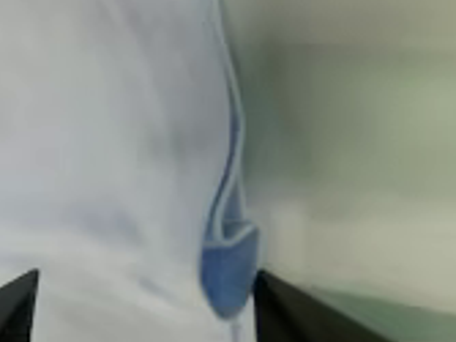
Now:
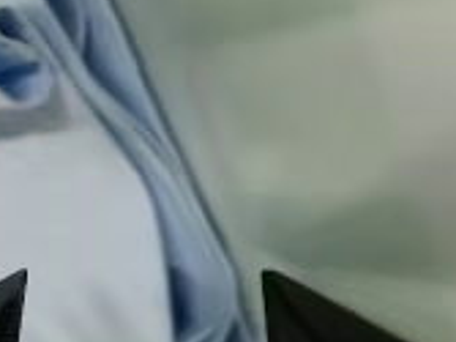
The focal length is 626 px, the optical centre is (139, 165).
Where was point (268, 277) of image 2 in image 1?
on the gripper
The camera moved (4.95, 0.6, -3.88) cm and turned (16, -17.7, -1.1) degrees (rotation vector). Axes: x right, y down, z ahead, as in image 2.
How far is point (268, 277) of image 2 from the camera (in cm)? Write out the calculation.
In image 1: it moves with the camera, so can't triangulate
Depth ≈ 18.9 cm
